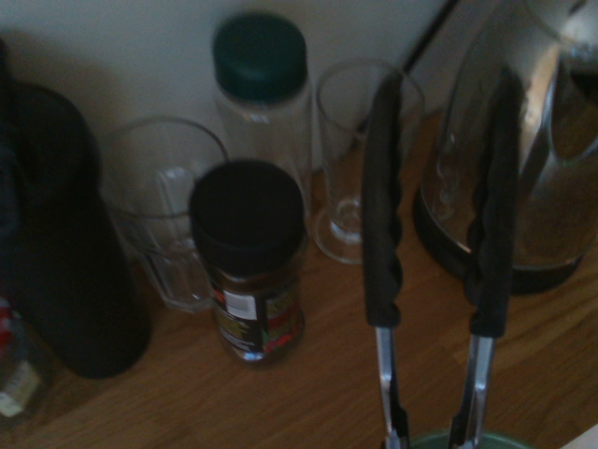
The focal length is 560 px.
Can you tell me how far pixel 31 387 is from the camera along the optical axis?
0.395 meters

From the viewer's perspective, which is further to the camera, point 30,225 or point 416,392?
point 416,392

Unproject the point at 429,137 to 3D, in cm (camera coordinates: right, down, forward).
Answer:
(13.2, -8.4, 58.2)

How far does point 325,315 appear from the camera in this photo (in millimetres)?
458

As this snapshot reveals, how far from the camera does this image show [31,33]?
30.6 centimetres

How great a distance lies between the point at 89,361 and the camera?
40.3 cm

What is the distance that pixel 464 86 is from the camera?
1.299 ft

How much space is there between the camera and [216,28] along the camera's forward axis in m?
0.366

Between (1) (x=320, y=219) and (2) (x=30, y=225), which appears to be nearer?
(2) (x=30, y=225)

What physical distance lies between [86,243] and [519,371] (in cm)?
33.9

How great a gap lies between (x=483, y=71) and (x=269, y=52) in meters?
0.147

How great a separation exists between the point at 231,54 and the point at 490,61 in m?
0.168

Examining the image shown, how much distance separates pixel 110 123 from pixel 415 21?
256mm

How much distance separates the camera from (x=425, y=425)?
0.412 metres

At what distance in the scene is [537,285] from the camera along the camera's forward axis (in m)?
0.481

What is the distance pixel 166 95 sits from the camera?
1.262 ft

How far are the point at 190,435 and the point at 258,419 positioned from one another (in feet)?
0.160

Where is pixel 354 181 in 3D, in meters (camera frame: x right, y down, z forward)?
(0.041, -0.029, 0.423)

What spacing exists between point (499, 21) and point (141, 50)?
225 millimetres

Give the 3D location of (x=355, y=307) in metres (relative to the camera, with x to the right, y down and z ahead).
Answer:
(0.045, 0.072, 0.464)

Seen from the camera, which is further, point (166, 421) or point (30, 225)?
point (166, 421)
